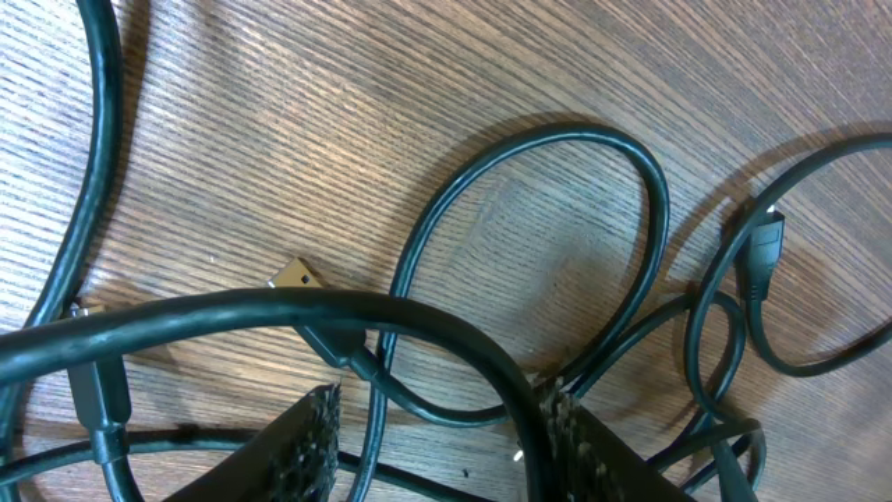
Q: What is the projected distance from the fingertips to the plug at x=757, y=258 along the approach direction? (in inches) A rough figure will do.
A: 3 in
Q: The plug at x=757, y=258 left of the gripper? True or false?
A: false
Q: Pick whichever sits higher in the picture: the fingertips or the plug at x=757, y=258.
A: the plug at x=757, y=258
